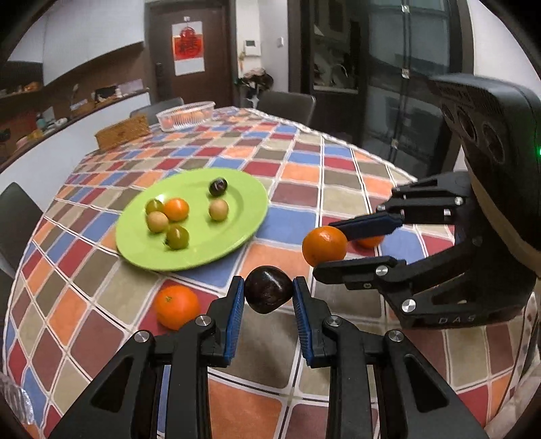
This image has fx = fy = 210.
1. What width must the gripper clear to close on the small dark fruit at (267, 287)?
28 mm.
